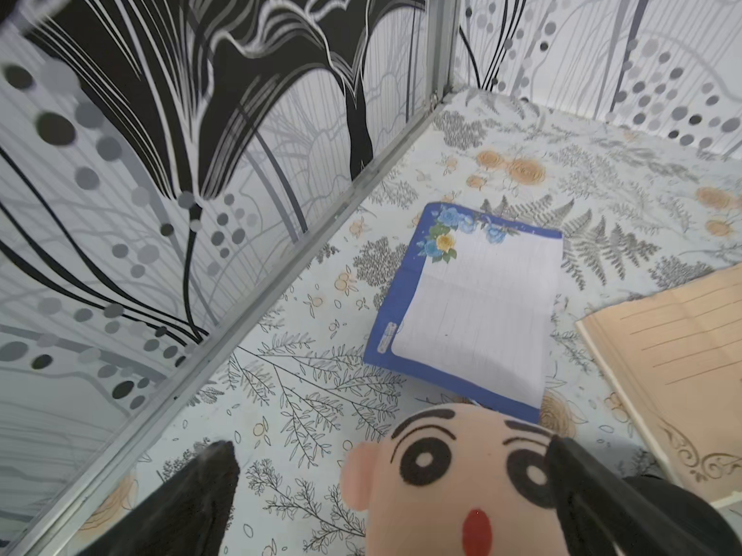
Say whether the arm needs to shift left or right to align with the plush doll at <458, 499>. right
How far must you still advance to be level with the plush doll at <458, 499>? approx. 0.014 m
What is the up/down distance the TCP must travel in the tool frame to align with the plush doll at <458, 499>? down 0.047 m
